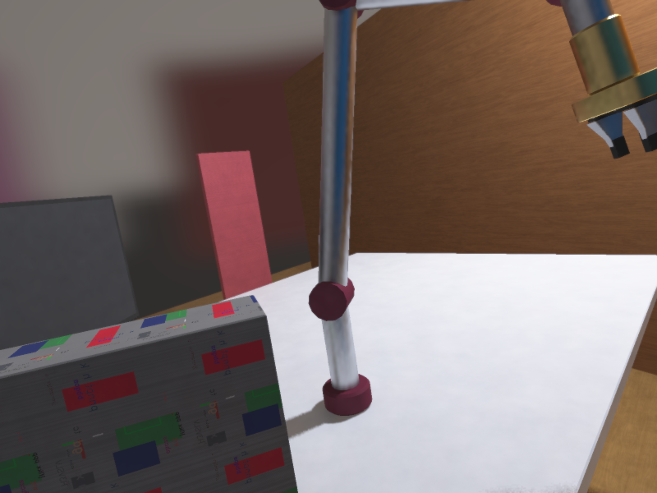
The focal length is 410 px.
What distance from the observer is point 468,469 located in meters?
0.477

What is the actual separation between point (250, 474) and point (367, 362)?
0.583 meters

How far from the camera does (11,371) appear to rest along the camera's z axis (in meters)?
0.193

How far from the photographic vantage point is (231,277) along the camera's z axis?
9.188ft

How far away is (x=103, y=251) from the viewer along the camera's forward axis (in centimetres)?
95.7

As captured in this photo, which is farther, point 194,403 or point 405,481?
point 405,481

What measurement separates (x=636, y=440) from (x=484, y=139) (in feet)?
5.976

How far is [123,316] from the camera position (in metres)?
0.999

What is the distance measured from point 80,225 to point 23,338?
26.7 centimetres

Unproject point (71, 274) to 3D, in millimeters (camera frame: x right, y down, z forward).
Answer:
(-534, 57, 856)

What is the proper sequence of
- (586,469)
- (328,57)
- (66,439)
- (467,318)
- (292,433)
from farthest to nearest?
(467,318) > (292,433) > (328,57) > (586,469) > (66,439)

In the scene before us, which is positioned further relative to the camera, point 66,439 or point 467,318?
point 467,318

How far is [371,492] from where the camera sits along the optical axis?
46.4 cm

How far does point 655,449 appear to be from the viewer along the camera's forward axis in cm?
159.3

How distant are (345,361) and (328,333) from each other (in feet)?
0.164

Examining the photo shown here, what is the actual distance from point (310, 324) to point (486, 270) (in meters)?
0.628

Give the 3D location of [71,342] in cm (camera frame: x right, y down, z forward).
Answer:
(-14.2, 5.3, 22.7)

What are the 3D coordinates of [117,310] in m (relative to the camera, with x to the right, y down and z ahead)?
(-0.503, 0.151, 0.979)

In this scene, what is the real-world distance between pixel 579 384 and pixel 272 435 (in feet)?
1.862

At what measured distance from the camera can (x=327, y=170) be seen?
1.891 ft

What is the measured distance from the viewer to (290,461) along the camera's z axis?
0.776 ft

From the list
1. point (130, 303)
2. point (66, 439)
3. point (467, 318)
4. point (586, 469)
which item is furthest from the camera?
point (130, 303)

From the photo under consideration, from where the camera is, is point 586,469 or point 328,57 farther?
point 328,57
